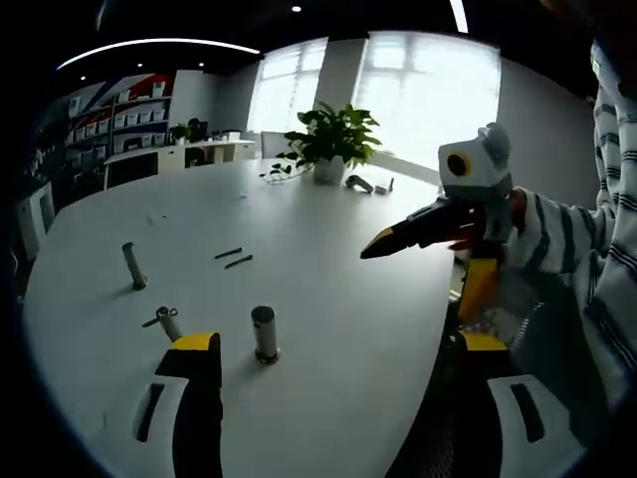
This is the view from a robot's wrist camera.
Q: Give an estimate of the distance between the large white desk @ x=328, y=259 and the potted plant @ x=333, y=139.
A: 0.60 meters.
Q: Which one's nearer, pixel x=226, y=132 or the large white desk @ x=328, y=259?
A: The large white desk @ x=328, y=259.
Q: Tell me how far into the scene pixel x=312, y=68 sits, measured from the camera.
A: 2.50 meters.
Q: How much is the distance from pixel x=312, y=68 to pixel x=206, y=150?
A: 2.44 meters.
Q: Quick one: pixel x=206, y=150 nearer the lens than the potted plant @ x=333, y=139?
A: No.
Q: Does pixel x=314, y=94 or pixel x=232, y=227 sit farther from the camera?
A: Pixel x=314, y=94.
